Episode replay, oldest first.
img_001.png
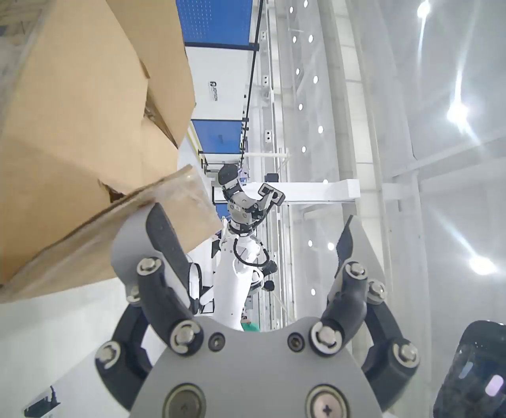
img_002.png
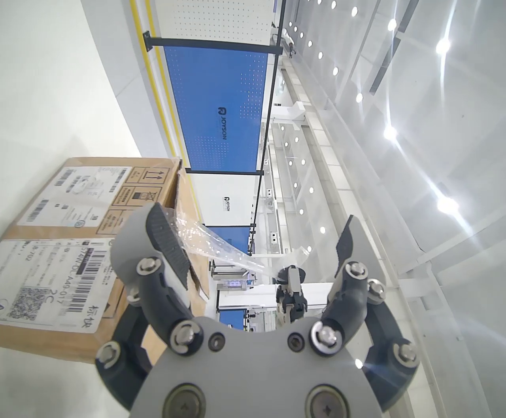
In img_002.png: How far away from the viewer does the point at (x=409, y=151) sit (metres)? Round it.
Roughly 4.5 metres.

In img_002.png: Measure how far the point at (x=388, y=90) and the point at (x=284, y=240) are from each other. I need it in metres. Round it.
Roughly 5.3 metres.

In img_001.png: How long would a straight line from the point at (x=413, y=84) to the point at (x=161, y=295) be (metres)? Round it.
Roughly 6.0 metres.

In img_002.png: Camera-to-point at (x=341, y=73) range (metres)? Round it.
Roughly 6.4 metres.

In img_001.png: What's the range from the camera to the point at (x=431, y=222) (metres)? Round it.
Roughly 3.7 metres.

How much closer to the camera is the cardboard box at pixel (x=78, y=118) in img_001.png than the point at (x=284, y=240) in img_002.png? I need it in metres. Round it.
6.6 metres.

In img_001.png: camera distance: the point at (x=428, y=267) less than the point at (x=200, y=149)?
Yes.

